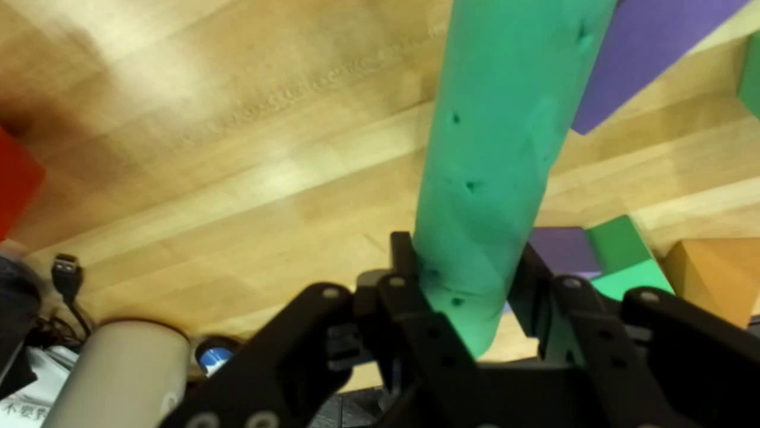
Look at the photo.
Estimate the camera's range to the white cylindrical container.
The distance from the camera to the white cylindrical container comes out to 0.321m.
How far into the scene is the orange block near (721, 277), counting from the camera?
The distance from the camera to the orange block near (721, 277) comes out to 0.271m.
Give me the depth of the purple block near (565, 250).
The camera is separated from the purple block near (565, 250) by 0.268m.
